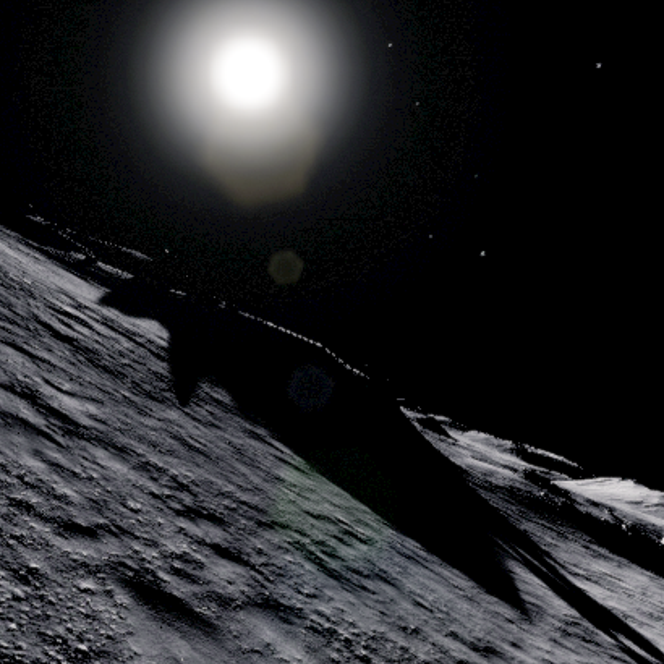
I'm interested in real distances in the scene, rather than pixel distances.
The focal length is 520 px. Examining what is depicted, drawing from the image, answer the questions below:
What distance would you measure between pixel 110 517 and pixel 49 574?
170 centimetres

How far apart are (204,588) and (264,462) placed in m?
7.22

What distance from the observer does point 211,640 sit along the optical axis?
5677mm

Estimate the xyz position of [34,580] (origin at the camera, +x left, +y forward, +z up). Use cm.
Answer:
(296, 498, -246)

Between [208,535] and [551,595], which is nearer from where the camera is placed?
[208,535]

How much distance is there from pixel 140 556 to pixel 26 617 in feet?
6.41

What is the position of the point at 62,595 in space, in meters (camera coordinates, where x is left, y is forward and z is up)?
(2.69, 5.02, -2.61)

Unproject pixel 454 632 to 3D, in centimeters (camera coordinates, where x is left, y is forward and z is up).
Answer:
(-220, 987, -554)

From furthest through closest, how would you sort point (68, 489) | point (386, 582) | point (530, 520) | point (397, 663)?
point (530, 520) → point (386, 582) → point (397, 663) → point (68, 489)

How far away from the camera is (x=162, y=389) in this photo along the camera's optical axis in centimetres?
1511

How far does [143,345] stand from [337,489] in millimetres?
9728

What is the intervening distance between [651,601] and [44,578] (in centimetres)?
3037

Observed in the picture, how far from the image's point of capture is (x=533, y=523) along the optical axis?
3598 centimetres

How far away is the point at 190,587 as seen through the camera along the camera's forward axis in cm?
641

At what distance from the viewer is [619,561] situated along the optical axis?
127 feet

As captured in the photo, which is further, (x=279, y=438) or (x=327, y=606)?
(x=279, y=438)

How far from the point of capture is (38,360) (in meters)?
11.3

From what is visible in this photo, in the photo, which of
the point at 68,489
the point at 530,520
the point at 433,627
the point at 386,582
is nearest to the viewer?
the point at 68,489

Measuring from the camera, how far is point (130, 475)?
845cm

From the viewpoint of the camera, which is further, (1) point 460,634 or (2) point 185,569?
(1) point 460,634

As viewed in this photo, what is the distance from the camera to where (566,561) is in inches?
1052

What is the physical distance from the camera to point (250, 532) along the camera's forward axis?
355 inches

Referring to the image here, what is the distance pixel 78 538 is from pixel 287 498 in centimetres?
642
